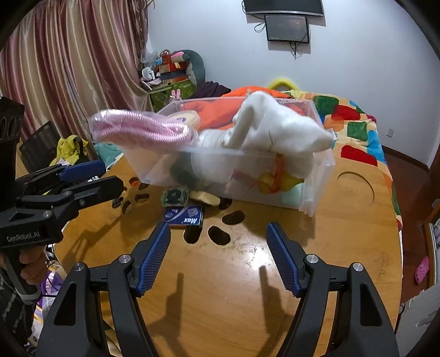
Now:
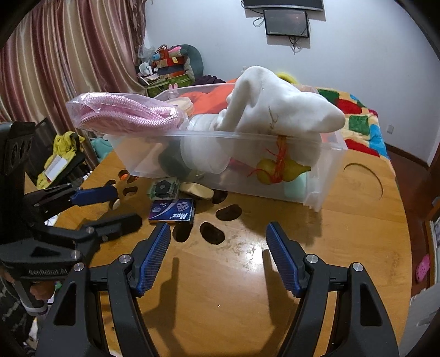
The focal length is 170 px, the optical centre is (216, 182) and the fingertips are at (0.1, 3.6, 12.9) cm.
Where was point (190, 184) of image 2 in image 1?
[200, 193]
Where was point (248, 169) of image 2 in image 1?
[250, 179]
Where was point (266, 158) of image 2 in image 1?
[266, 171]
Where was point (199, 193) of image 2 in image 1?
[208, 201]
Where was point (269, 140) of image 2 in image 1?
[269, 157]
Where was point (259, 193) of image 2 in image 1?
[260, 200]
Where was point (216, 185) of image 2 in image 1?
[221, 193]
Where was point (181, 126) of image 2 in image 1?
[192, 142]
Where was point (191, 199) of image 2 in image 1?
[200, 205]
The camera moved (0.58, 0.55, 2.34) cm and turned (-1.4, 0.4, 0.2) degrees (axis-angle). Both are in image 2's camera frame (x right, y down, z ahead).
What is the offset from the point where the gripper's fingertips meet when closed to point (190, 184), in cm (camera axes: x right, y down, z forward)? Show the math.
In image 1: (200, 193)
Lens distortion: small
Without the rotation = (200, 193) rotated by (1.4, -0.4, -0.2) degrees = (199, 189)
Shift in x = 199 − 190 = 9 px, too small to triangulate
Depth ≈ 16.7 cm
Right of the camera = (x − centre x) × depth / focal length = (190 − 216) × 16.7 / 170 = -2.6 cm
Down from the camera = (y − centre y) × depth / focal length = (184 − 182) × 16.7 / 170 = 0.2 cm
Offset = (right, down, depth) − fingertips = (-2.6, 0.2, 16.7) − (0.1, 3.6, 12.9) = (-2.7, -3.4, 3.8) cm
Between the fingers? no
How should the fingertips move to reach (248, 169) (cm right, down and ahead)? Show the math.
In image 1: (250, 179)
Lens distortion: small
Without the rotation = (250, 179) rotated by (1.4, -0.4, -0.2) degrees = (249, 175)
Shift in y = 175 − 169 = 6 px, too small to triangulate
Depth ≈ 14.3 cm
Right of the camera = (x − centre x) × depth / focal length = (248 − 216) × 14.3 / 170 = 2.7 cm
Down from the camera = (y − centre y) × depth / focal length = (169 − 182) × 14.3 / 170 = -1.1 cm
Offset = (right, down, depth) − fingertips = (2.7, -1.1, 14.3) − (0.1, 3.6, 12.9) = (2.6, -4.7, 1.4) cm
Between the fingers? no
